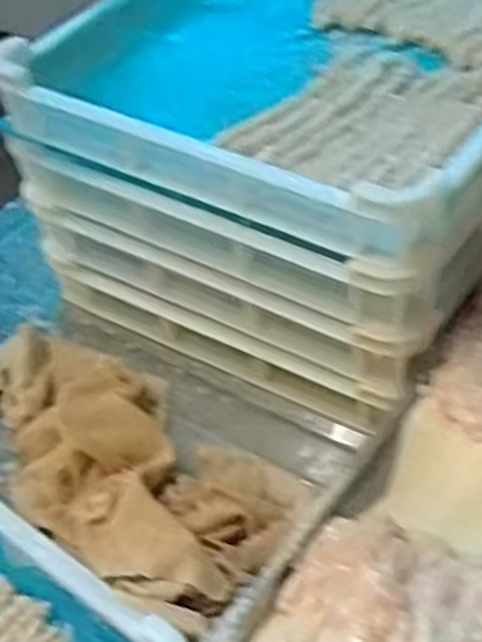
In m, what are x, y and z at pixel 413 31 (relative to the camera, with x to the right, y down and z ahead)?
(0.152, -0.253, 0.846)

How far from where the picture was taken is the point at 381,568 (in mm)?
548

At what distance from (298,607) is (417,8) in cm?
56.2

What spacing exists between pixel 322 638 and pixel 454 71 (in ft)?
1.592

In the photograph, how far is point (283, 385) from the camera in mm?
805

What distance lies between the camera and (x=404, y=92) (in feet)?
2.547

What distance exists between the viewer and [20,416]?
775mm

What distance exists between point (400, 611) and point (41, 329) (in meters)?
0.491

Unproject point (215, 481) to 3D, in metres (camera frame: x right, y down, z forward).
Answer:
(-0.019, 0.123, 0.721)

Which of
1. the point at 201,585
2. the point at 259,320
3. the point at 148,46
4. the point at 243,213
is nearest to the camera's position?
the point at 201,585

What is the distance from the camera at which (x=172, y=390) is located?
2.714 feet

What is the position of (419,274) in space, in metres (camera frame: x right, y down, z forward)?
(0.125, -0.033, 0.660)

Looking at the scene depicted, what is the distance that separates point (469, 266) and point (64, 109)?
338 mm

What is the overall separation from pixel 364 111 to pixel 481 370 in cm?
22.7

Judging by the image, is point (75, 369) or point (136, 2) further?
point (136, 2)

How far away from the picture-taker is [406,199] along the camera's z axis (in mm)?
609

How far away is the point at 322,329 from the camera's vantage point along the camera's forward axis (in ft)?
2.341

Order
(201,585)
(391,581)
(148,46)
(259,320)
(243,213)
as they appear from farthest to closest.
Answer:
1. (148,46)
2. (259,320)
3. (243,213)
4. (201,585)
5. (391,581)

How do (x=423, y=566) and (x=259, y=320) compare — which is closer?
(x=423, y=566)

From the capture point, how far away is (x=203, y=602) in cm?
61.6

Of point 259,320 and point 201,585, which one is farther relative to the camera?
point 259,320

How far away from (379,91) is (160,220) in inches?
8.10

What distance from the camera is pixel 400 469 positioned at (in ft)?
2.165
